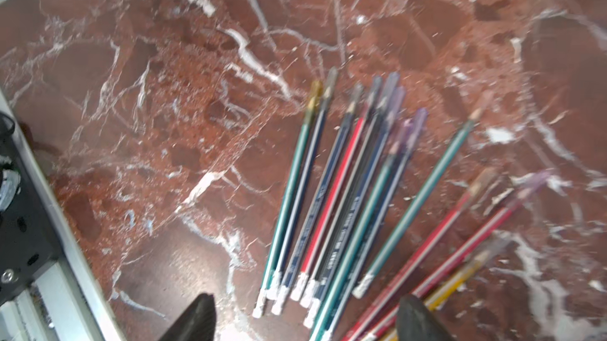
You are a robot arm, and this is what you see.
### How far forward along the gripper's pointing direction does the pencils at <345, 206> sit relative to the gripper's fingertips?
To be level with the pencils at <345, 206>, the gripper must still advance 12.7 cm.

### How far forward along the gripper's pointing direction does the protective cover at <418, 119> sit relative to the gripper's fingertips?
To be level with the protective cover at <418, 119>, the gripper must still advance 17.4 cm.

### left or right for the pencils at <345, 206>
From the hand's current position, the pencils at <345, 206> is to the right.

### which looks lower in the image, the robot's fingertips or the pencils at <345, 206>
The robot's fingertips are lower in the image.

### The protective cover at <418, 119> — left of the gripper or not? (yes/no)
No

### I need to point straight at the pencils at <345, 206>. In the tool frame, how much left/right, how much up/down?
To center the pencils at <345, 206> on the tool axis, the gripper moves 3.2 cm right and 6.0 cm down.

